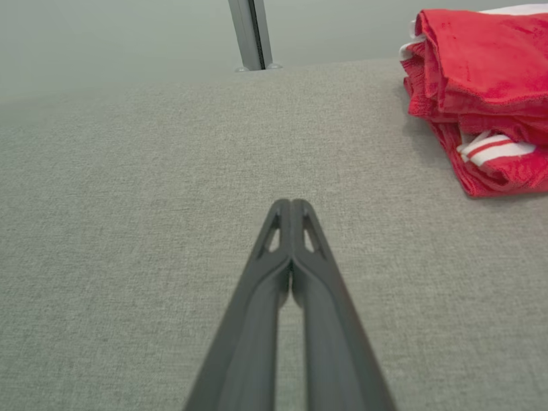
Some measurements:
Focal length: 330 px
I'd like the distance from the camera to the spot at pixel (337, 172).
Answer:
Approx. 23.4 cm.
How much extra depth does the spot at pixel (239, 231) have over the spot at pixel (416, 338)?
Answer:
Approx. 5.5 cm.
Which of the spot at pixel (220, 114) and the spot at pixel (355, 151) is at the front, depth-wise?
Answer:
The spot at pixel (355, 151).
How far does the camera sit from the spot at pixel (546, 279)?
Answer:
Approx. 16.3 cm.
distance camera the spot at pixel (129, 300)
Answer:
Approx. 19.3 cm.
